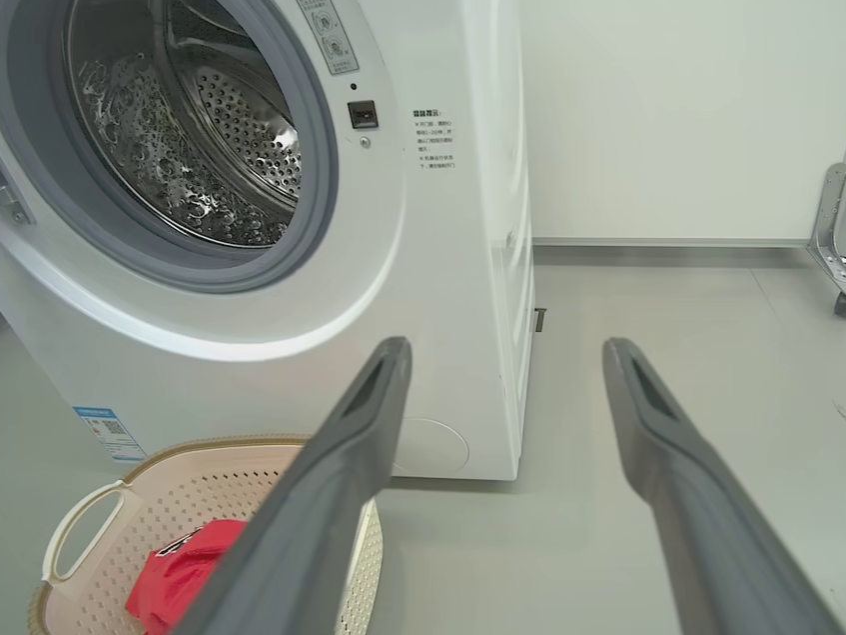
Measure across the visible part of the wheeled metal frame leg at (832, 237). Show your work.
True span ~ 25.6 cm
Edge pixels: (824, 181), (845, 317)
Span in the image = sqrt((845 - 824)**2 + (317 - 181)**2) = 138 px
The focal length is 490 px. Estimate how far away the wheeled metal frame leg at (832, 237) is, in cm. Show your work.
Distance = focal length * true span / span in the image = 490 * 25.6 / 138 = 90.9 cm
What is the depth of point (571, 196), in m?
0.989
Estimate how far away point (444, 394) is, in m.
0.519
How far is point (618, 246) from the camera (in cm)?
105.0
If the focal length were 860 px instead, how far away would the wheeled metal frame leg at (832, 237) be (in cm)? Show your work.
Distance = focal length * true span / span in the image = 860 * 25.6 / 138 = 159.5 cm
